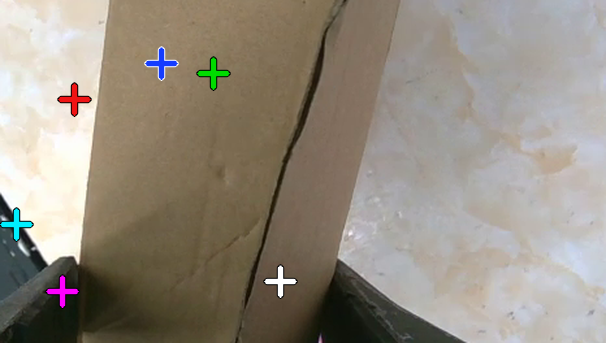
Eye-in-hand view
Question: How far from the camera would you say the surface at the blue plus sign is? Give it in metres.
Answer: 0.116

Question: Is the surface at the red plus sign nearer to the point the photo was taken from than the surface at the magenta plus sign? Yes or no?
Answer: no

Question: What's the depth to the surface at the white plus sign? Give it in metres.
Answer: 0.124

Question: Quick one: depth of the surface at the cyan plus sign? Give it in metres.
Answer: 0.317

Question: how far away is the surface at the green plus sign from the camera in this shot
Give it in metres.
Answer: 0.115

